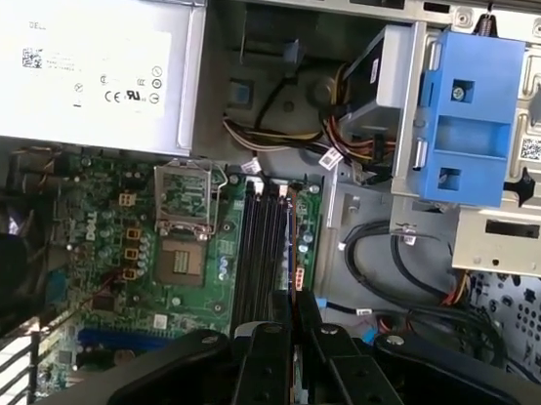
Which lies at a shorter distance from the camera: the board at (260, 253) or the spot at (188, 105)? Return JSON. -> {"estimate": "spot at (188, 105)"}
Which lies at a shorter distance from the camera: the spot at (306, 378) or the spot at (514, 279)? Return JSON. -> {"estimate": "spot at (306, 378)"}
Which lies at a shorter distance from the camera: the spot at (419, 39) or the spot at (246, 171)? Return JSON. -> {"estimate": "spot at (419, 39)"}
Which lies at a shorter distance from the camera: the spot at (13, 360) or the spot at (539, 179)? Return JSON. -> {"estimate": "spot at (539, 179)"}
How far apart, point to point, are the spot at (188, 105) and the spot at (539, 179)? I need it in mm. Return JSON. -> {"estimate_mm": 183}
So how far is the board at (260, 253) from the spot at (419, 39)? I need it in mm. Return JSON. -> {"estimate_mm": 215}
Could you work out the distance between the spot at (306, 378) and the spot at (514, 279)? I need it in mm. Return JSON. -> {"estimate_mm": 252}
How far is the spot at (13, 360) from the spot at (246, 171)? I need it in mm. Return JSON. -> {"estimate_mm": 257}
